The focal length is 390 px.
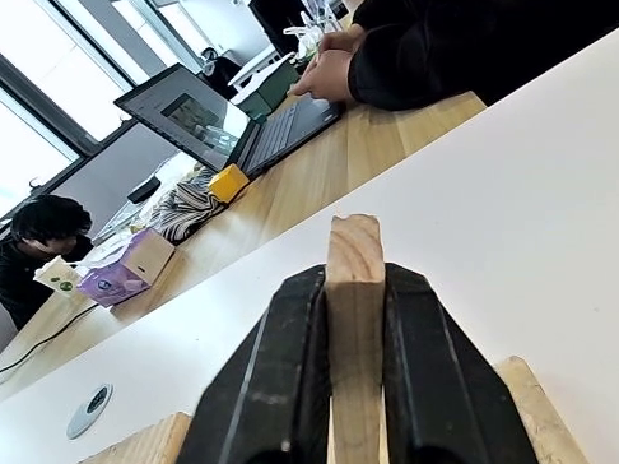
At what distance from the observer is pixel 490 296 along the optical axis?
0.648 feet

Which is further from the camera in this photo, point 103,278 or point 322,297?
point 103,278

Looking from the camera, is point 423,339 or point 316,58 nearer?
point 423,339

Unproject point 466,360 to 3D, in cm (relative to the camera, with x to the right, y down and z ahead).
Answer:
(2.6, 2.1, 6.1)

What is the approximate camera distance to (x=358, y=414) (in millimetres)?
92

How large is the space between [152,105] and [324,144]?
395mm

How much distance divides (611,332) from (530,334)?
3.2 cm

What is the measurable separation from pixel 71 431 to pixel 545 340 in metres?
0.424

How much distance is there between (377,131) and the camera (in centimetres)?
52.0

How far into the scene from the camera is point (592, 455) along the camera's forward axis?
4.67 inches

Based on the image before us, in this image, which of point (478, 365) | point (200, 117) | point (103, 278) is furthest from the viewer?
point (200, 117)

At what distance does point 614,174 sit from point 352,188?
0.878ft

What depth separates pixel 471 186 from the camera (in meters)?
0.281

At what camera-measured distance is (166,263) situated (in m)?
0.672

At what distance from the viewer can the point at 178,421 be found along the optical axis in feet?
0.805

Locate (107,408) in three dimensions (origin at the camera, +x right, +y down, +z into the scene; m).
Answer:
(-0.190, 0.167, 0.373)

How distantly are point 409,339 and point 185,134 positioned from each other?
82.0cm

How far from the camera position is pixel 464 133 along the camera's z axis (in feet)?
1.135

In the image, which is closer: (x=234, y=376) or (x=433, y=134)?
(x=234, y=376)

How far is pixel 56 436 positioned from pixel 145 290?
265mm

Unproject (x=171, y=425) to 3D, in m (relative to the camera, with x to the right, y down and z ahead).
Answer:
(-0.086, 0.121, 0.242)

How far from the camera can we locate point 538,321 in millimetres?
170

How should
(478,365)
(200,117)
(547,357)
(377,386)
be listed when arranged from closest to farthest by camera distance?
(478,365), (377,386), (547,357), (200,117)
